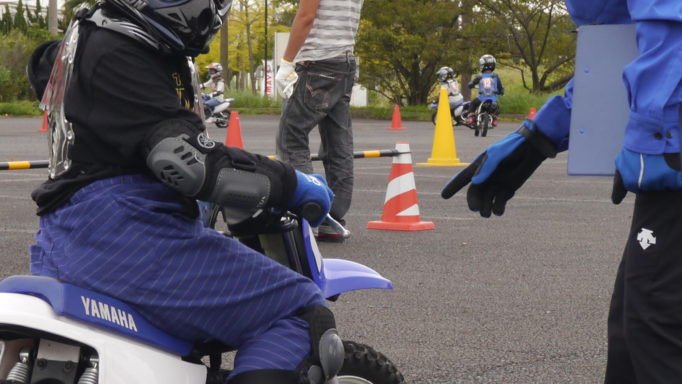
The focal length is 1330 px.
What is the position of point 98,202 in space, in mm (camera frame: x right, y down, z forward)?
(-534, 24, 2921)

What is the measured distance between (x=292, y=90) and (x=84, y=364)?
5949 mm

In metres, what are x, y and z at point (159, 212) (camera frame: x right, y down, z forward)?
(-0.40, 0.05, 2.96)

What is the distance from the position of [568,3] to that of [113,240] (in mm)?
1145

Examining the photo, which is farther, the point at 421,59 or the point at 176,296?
the point at 421,59

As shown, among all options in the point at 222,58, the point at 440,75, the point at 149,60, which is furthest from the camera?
the point at 222,58

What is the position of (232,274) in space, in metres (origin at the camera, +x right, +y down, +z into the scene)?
(-0.24, 0.19, 2.98)

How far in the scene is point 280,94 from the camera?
8.64 meters

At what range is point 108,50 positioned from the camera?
9.43 feet

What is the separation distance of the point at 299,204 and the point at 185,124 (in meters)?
0.33

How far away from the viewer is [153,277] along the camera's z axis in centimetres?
292

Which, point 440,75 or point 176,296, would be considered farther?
point 440,75

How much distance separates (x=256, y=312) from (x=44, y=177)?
44.4ft

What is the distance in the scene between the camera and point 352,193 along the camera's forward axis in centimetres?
1050

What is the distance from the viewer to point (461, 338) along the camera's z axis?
19.7 ft

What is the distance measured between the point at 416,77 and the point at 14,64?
504 inches

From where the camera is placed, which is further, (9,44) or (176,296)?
(9,44)

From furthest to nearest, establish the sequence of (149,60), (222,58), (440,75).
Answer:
(222,58) > (440,75) > (149,60)

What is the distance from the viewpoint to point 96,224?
2.92m

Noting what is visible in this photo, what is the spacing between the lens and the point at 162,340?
2.95 m

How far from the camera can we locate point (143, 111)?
2858 millimetres

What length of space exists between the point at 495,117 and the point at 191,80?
88.3ft

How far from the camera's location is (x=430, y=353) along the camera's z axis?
5658 millimetres
